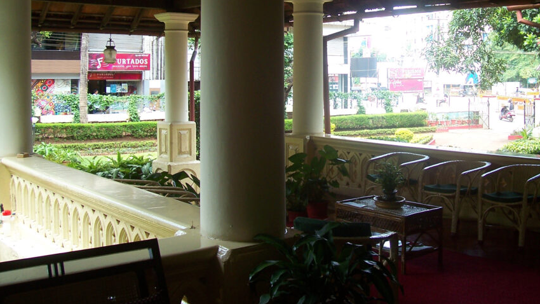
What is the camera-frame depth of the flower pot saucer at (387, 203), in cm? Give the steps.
Opposite edges: (374, 201), (404, 202)
Real span across the view ~ 26.7 cm
Span in the image = sqrt((404 - 374)**2 + (202 - 201)**2) = 30 px
Focal length ~ 550 px
Distance = focal length * real span / span in the image = 550 * 26.7 / 30 = 489.5 cm
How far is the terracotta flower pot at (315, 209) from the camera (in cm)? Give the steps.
Opposite edges: (306, 209), (327, 209)
Real span across the view ~ 21.2 cm
Span in the image = 327 - 306 = 21 px
Distance = focal length * real span / span in the image = 550 * 21.2 / 21 = 555.2 cm
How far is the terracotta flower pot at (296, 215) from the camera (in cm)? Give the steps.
Opposite edges: (286, 214), (306, 214)
Real span across the view ~ 18.0 cm
Span in the image = 306 - 286 = 20 px
Distance = focal length * real span / span in the image = 550 * 18.0 / 20 = 495.0 cm
